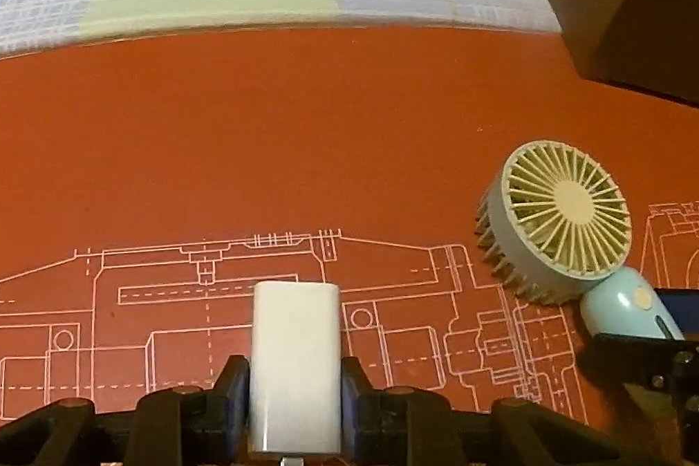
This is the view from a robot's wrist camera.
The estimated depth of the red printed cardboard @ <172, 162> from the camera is 21.8 cm.
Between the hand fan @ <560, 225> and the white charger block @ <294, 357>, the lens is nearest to the white charger block.
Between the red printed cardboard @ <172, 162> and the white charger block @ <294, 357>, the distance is 11.9 cm.
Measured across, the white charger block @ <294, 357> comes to 2.4 cm.
